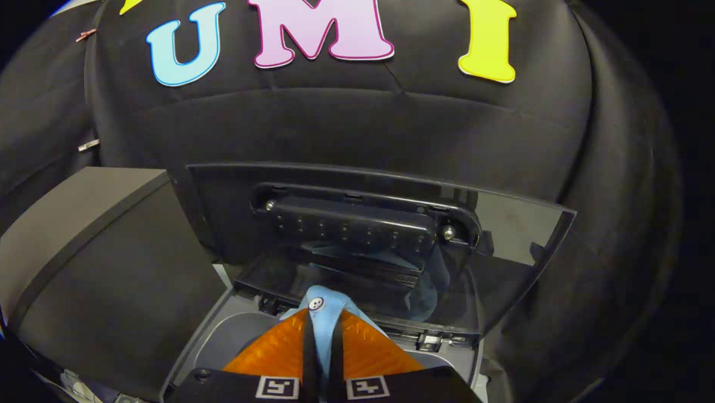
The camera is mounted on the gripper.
As seen in the photo, which lies farther from the camera: the spot at column 170, row 299 or the spot at column 391, row 217? Answer: spot at column 170, row 299
As seen in the photo, which lies farther from the camera: the spot at column 261, row 369 or the spot at column 475, row 253? Answer: spot at column 475, row 253
As seen in the photo, which lies farther from the camera: the spot at column 392, row 365 or the spot at column 264, row 269? Answer: spot at column 264, row 269
Determine the distance from the spot at column 475, row 253 to the spot at column 264, row 269. (Unit: cm) Number only. Answer: 23.3
In this picture, how far from the camera is the spot at column 346, row 189? (Unit: cm) Number only. Answer: 18.5
Kindly provide the distance between the spot at column 392, row 365 and the spot at column 261, row 369. (Unit: cm) Number only. Answer: 5.1
